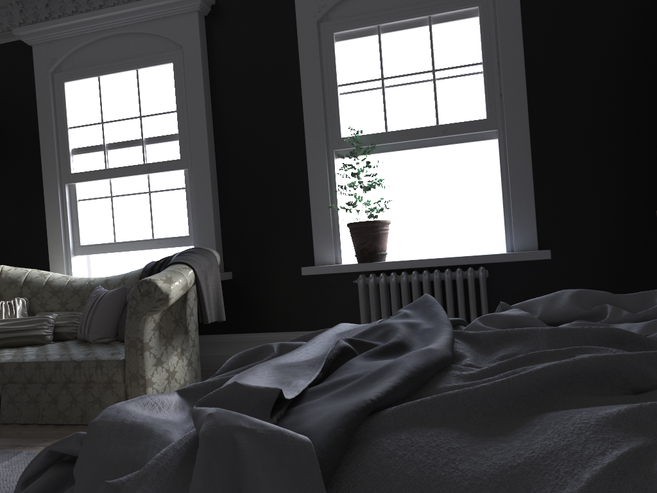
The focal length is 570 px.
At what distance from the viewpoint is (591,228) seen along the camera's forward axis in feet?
14.8

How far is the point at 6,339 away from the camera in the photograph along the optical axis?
4538 mm

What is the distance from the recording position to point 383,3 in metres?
4.80

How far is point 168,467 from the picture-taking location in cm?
93

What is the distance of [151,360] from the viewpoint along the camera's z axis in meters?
3.75

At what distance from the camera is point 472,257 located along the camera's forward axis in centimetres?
446

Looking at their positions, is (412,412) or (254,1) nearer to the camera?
(412,412)

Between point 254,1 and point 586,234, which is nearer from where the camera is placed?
point 586,234

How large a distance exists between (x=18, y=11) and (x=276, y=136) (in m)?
3.10

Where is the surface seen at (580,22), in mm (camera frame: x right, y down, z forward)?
(1988, -1850, 4479)

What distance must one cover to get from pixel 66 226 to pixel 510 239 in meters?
4.23

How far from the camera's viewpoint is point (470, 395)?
1.12 meters

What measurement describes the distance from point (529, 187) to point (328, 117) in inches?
69.5

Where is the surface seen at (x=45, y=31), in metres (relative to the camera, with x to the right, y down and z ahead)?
(-2.77, -2.21, 5.57)

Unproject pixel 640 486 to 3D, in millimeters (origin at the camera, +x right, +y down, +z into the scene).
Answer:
(444, 325, 809)

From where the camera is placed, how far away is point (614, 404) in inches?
45.4

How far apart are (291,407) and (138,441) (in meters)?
0.33

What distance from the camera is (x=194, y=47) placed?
17.1 feet

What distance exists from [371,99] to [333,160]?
2.00ft

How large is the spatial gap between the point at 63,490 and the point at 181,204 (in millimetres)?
4533

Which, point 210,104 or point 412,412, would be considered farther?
point 210,104

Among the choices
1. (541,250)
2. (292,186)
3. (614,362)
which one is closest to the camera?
(614,362)

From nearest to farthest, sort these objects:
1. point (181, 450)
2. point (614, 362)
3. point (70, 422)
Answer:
point (181, 450)
point (614, 362)
point (70, 422)
